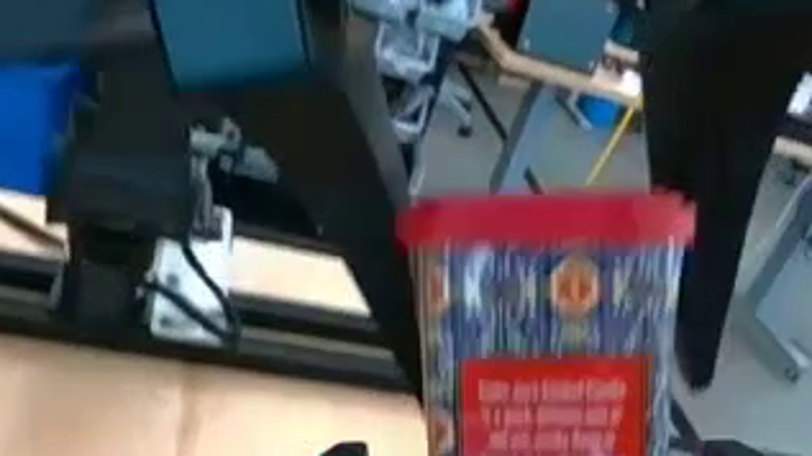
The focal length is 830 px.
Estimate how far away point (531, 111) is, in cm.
243.2
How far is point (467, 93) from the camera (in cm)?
417.1
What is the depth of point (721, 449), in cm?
10.1
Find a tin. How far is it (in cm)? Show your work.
Location: (544, 431)
Edges: (429, 439), (664, 439)
Span in pixels = 664 - 429 = 235 px
True span ~ 3.6 cm
Distance = focal length * true span / span in pixels = 830 * 3.6 / 235 = 12.7 cm
